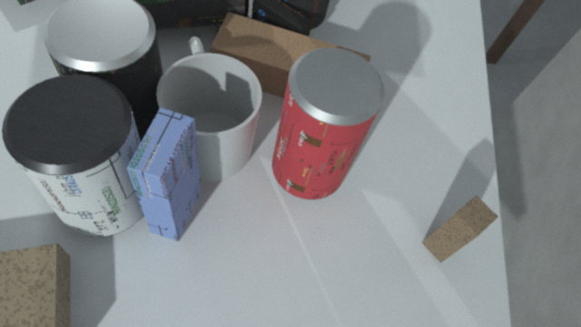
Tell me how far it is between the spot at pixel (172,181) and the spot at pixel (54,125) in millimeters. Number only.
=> 76
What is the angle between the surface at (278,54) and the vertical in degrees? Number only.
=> 90
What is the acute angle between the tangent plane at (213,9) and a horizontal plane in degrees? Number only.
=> 83
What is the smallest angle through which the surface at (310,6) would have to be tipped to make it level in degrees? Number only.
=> 90
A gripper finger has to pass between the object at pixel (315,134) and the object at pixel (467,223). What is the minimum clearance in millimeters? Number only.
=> 84
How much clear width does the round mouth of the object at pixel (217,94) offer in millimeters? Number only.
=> 72
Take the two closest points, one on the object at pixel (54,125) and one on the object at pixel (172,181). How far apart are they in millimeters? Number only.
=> 9
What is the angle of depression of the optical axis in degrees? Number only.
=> 60
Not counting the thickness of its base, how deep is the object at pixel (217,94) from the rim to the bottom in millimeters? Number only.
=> 71
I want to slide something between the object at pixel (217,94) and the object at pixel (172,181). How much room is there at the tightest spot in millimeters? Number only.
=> 6
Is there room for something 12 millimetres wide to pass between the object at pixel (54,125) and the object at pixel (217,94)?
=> yes
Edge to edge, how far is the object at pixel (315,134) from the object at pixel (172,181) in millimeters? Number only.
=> 63
